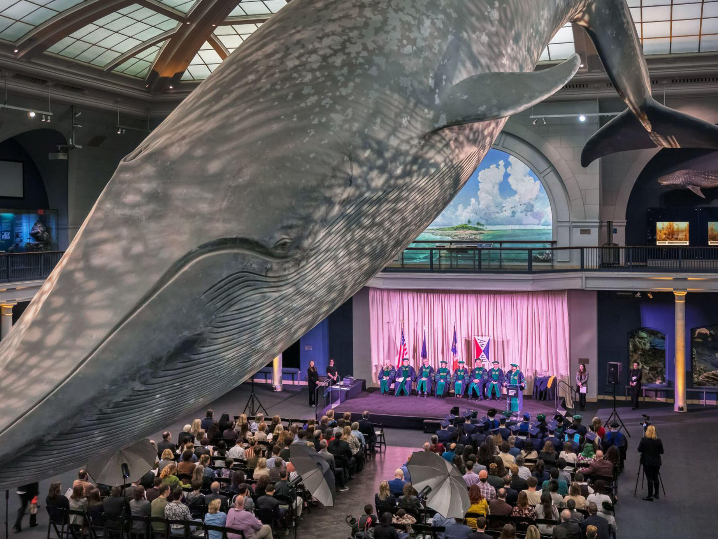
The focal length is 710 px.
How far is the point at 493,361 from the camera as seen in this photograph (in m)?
23.8

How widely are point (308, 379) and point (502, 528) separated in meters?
16.0

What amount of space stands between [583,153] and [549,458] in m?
10.9

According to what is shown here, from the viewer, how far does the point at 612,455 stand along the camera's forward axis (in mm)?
13470

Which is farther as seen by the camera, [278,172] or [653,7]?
[653,7]

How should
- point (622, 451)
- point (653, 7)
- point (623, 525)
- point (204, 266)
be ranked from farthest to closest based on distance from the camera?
point (653, 7)
point (622, 451)
point (623, 525)
point (204, 266)

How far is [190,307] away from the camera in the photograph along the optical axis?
43.0 inches

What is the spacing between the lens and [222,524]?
10068mm

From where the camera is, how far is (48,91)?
892 inches

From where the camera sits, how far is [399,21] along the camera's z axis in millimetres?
1375

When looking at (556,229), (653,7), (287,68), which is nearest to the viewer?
(287,68)

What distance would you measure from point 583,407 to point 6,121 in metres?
20.1

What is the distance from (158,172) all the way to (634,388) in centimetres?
2317

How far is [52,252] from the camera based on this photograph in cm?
1930

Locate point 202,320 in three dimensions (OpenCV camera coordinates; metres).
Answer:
(-0.24, 0.08, 1.11)

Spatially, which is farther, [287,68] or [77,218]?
[77,218]

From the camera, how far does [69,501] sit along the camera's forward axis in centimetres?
1077

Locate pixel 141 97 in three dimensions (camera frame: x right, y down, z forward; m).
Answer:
(-8.09, -6.39, 26.47)

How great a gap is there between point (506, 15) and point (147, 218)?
0.95 metres

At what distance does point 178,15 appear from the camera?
74.1ft

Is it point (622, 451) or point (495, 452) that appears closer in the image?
point (495, 452)

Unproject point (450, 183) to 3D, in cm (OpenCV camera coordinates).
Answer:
(20, -19, 157)

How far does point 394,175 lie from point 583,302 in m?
23.4
